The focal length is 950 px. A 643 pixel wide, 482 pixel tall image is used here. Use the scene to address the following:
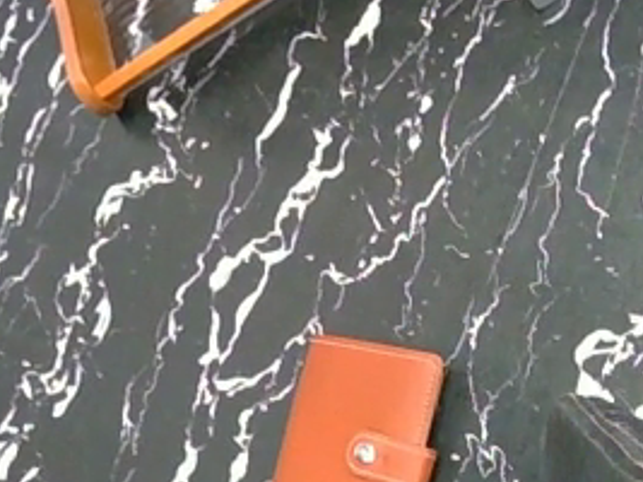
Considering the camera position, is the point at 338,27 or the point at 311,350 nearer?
the point at 311,350

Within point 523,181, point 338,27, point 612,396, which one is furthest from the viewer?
point 338,27

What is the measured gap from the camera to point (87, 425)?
1.815ft

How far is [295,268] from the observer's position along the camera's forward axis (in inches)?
20.26

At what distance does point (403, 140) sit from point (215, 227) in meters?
0.122

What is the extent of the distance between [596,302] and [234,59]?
0.274 metres

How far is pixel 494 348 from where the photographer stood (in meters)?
0.445

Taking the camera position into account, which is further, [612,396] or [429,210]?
[429,210]

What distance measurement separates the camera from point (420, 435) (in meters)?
0.431

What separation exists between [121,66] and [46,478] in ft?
0.877

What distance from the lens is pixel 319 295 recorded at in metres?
0.502

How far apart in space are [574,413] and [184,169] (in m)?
0.465

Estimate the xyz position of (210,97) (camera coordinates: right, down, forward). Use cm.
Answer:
(-6.8, -8.7, 58.6)

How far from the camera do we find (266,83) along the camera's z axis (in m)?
0.567

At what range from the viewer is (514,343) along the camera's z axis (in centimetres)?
44.1

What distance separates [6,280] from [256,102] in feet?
0.690

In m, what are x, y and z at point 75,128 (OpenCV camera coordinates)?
(-0.164, -0.074, 0.637)

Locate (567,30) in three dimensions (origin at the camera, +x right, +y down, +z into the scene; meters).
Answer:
(0.122, -0.104, 0.480)

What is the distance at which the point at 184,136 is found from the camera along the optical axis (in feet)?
1.922

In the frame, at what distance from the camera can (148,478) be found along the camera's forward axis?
20.45 inches

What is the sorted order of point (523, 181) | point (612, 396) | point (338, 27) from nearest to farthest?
1. point (612, 396)
2. point (523, 181)
3. point (338, 27)

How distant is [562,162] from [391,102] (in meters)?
0.105
